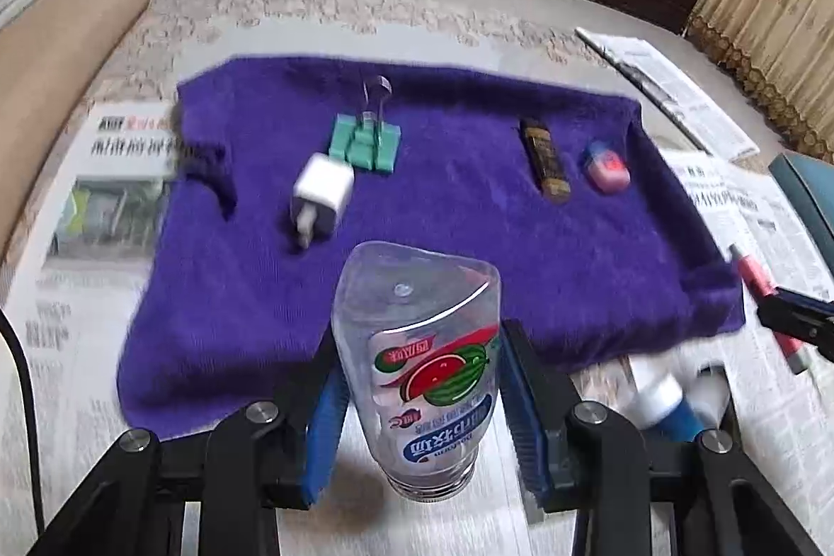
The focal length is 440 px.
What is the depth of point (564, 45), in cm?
49.8
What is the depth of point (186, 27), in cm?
34.2
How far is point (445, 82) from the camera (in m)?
0.31
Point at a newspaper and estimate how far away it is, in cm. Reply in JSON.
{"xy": [653, 74], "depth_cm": 53.3}
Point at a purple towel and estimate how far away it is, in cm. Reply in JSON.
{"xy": [602, 278], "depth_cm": 25.7}
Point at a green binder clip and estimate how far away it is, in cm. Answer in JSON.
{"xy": [362, 141], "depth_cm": 26.4}
